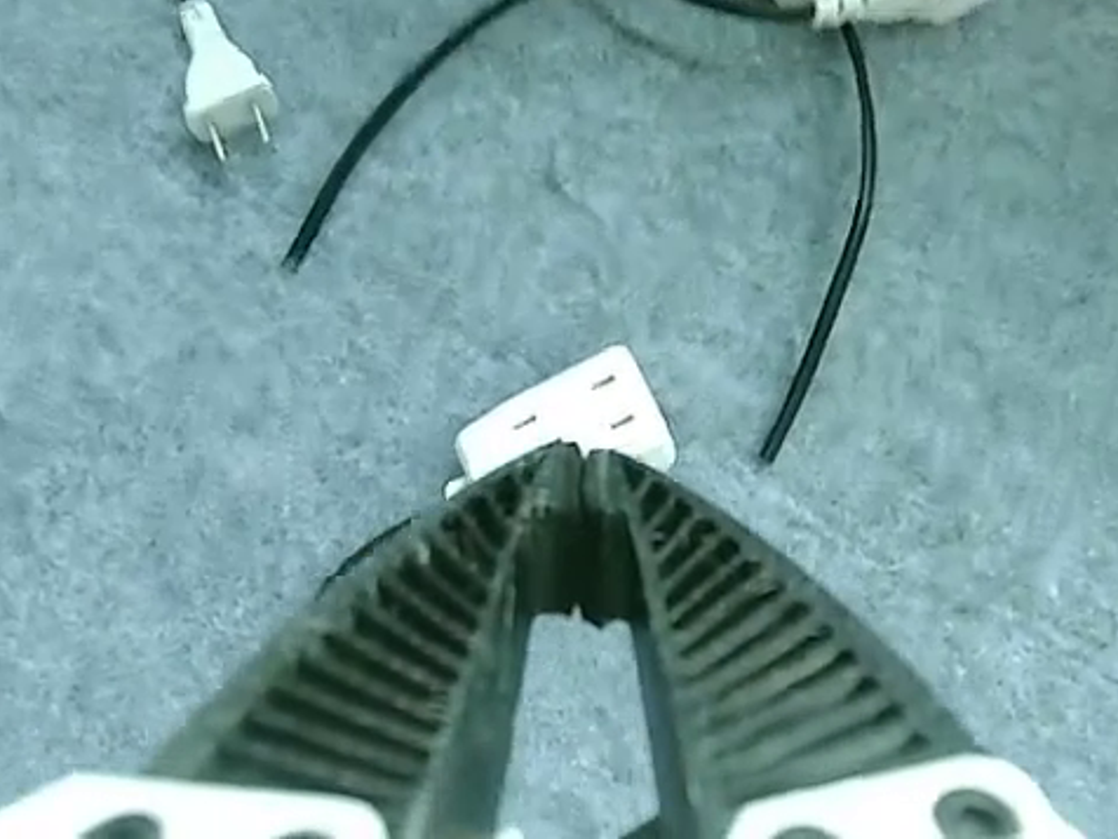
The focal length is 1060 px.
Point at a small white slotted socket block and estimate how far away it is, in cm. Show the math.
Pixel: (567, 400)
Opposite edges: (460, 430), (658, 406)
Size in pixels = sqrt((658 - 460)^2 + (430 - 406)^2) = 199 px
Real size: about 4.9 cm
Depth = focal length * real size / size in pixels = 1060 * 4.9 / 199 = 26.1 cm
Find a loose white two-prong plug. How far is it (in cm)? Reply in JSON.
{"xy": [221, 88], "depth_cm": 28.8}
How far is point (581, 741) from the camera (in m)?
0.26
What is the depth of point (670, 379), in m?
0.28
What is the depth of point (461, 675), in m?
0.09
